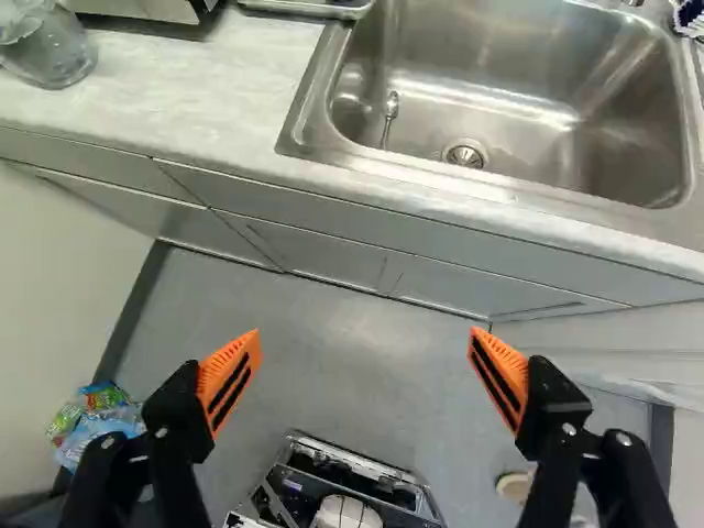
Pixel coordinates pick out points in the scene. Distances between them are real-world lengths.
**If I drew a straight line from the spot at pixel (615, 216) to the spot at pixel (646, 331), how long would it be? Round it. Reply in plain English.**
The direct distance between the spot at pixel (615, 216) and the spot at pixel (646, 331) works out to 35 centimetres.

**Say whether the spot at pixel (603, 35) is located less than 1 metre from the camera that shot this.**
Yes.

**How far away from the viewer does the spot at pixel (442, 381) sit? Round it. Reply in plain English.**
The camera is separated from the spot at pixel (442, 381) by 106 centimetres.

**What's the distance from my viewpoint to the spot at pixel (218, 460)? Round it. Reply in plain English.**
The camera sees the spot at pixel (218, 460) at a depth of 99 centimetres.

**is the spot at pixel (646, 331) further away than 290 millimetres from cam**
Yes.

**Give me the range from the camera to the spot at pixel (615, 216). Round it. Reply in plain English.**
The distance between the lens and the spot at pixel (615, 216) is 33 centimetres.

